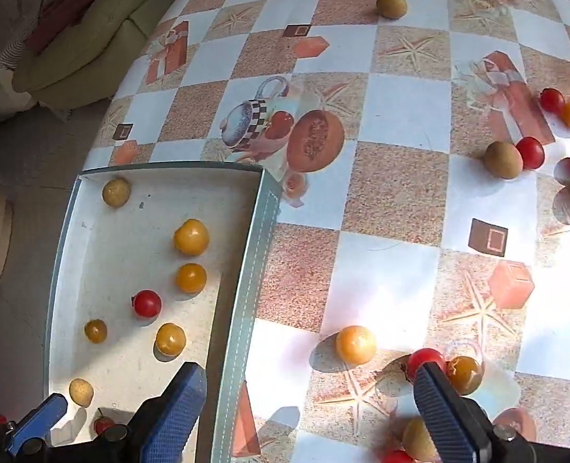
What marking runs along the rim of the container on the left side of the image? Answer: A line of pale, stitch-like dashes runs along its rim.
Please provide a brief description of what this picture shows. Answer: A gripper is positioned above a table with a patterned covering, on which small round fruits in red, orange and brownish tones lie both loose and inside a shallow, light-coloured box.
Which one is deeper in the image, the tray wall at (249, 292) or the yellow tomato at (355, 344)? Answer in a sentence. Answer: That's the tray wall.
